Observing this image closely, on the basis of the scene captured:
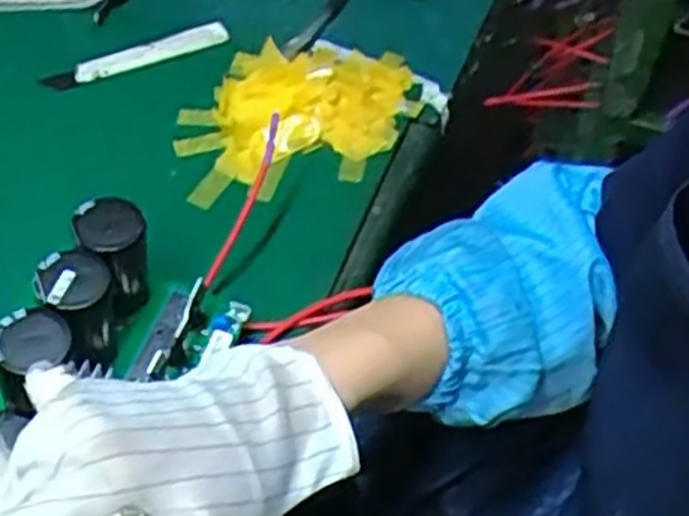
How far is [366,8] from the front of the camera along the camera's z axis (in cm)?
68.5

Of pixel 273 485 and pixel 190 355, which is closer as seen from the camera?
pixel 273 485

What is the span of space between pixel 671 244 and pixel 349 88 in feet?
1.107

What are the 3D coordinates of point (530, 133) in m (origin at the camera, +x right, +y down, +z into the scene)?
(0.212, -0.141, 1.056)

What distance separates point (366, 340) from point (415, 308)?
0.033 m

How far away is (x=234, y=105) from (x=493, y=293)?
0.856 feet

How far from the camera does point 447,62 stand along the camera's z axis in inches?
25.78

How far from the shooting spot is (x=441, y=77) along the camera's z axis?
642 millimetres

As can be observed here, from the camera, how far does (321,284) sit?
51.2 cm

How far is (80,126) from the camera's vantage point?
65.2 centimetres

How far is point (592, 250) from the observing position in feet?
1.333

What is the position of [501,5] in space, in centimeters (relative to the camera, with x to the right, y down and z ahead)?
(12.4, -20.1, 73.5)

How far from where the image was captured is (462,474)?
0.522 meters

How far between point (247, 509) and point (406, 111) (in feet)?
1.191

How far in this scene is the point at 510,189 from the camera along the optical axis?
444 mm

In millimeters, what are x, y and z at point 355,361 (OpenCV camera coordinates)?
(4, 40, 360)

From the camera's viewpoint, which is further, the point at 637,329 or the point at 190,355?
the point at 190,355

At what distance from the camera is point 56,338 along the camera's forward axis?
379 millimetres

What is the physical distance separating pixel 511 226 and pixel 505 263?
28 mm

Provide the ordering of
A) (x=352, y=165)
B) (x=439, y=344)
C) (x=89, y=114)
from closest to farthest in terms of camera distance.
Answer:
(x=439, y=344), (x=352, y=165), (x=89, y=114)

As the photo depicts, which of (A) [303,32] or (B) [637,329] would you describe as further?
(A) [303,32]

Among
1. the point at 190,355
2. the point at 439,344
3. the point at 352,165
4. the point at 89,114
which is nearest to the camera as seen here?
the point at 439,344

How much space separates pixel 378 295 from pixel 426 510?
15.9 centimetres
